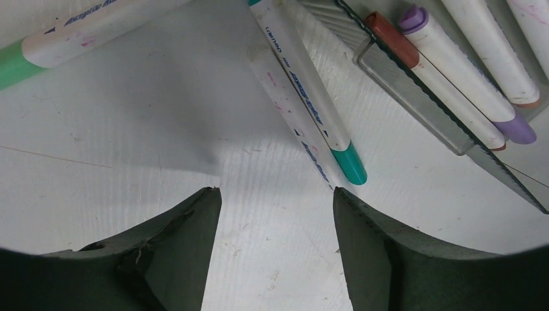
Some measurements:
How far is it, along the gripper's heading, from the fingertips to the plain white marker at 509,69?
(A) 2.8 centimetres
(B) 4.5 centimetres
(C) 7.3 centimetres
(B)

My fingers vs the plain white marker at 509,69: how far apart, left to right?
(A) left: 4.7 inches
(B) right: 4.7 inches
(B)

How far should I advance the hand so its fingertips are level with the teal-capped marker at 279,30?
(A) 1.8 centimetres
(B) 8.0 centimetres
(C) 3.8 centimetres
(C)

